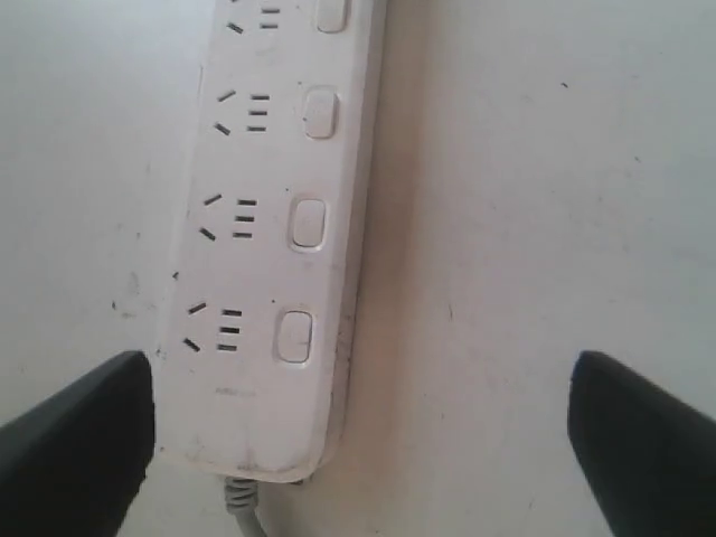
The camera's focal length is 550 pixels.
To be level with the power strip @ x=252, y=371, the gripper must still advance 7 cm.
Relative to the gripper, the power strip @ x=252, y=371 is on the left.
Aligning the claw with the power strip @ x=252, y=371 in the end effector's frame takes 4 cm to the left and 4 cm down.
